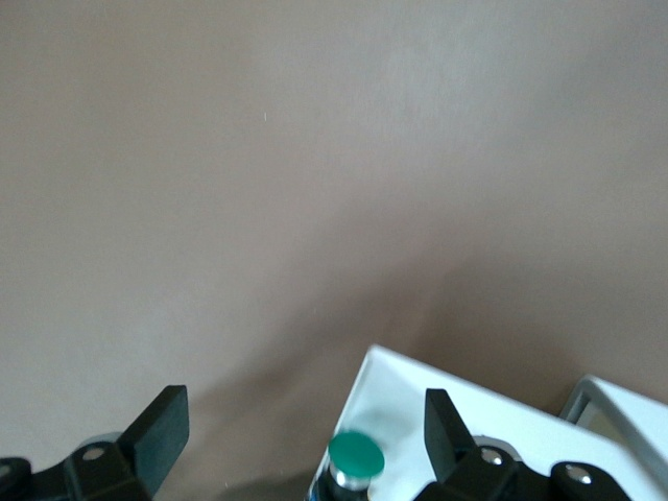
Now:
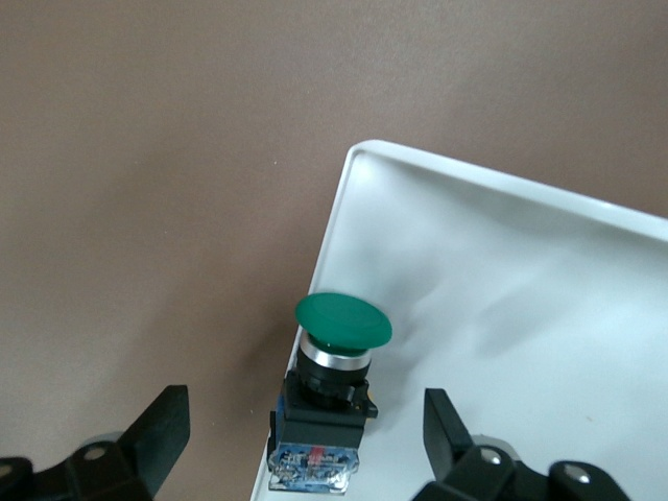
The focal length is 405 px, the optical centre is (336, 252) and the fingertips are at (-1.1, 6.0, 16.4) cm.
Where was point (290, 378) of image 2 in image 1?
[321, 481]
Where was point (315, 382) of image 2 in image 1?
[336, 493]
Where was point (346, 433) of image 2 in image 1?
out of view
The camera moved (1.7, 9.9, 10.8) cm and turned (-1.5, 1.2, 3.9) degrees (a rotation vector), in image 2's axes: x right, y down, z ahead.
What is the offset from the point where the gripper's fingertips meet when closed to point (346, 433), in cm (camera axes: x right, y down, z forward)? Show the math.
Same point in image 1: out of view, so can't triangulate
Depth by eye ≈ 19.1 cm
Right of the camera = (x - centre x) × depth / focal length = (346 - 336) × 19.1 / 405 = 0.5 cm
Down from the camera = (y - centre y) × depth / focal length = (433 - 252) × 19.1 / 405 = 8.5 cm
Offset = (right, down, depth) - fingertips = (0.5, 8.5, 19.1) - (-1.1, 6.0, 16.4) = (1.6, 2.5, 2.7) cm
Between the fingers? no
